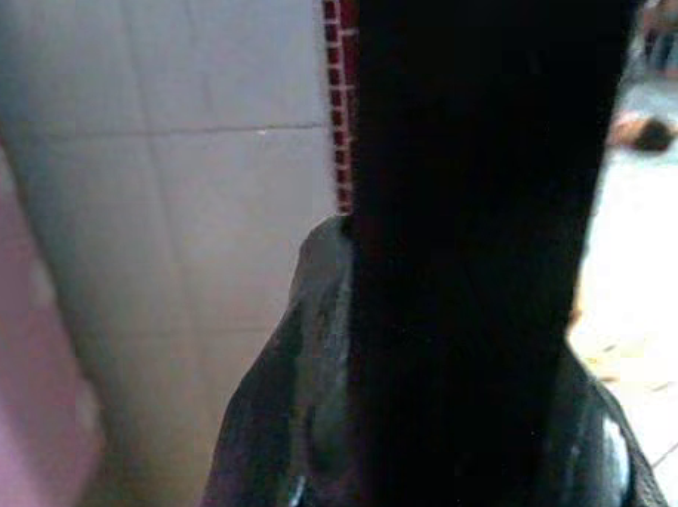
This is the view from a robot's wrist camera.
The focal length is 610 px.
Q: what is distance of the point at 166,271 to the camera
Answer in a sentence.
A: The camera is separated from the point at 166,271 by 26.4 inches.
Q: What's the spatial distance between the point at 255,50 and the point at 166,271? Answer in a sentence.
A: The real-world distance between the point at 255,50 and the point at 166,271 is approximately 10.3 inches.
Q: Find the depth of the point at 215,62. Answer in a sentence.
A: The point at 215,62 appears at a camera distance of 22.0 inches.
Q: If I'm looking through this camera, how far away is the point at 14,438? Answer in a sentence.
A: The distance between the camera and the point at 14,438 comes out to 18.4 inches.
